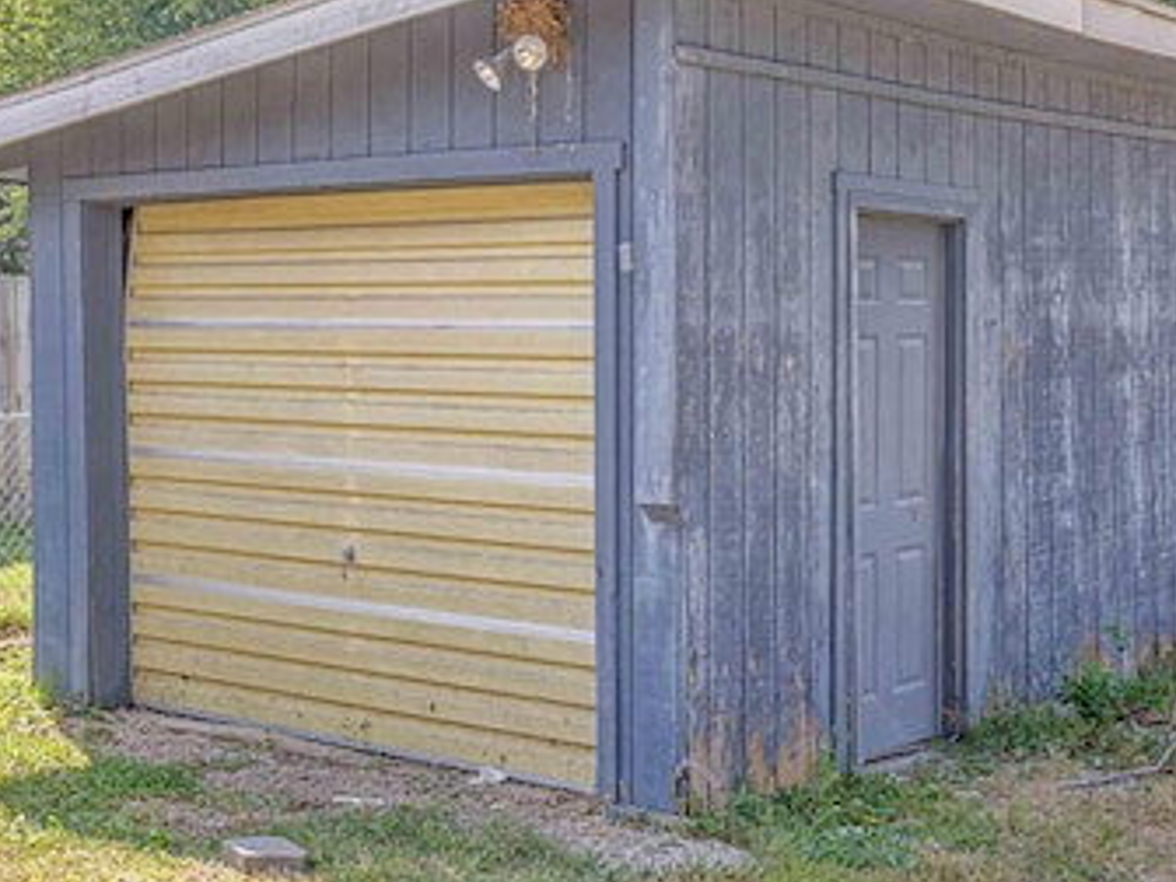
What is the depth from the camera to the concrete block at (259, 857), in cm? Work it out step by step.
Opposite edges: (220, 852), (308, 856)
Physical size parallel to the image plane ≈ 23.5 cm
Size in pixels = sqrt((308 - 220)^2 + (856 - 852)^2) = 88 px
Focal length ≈ 1770 px
Depth = focal length * physical size / size in pixels = 1770 * 23.5 / 88 = 472.7 cm
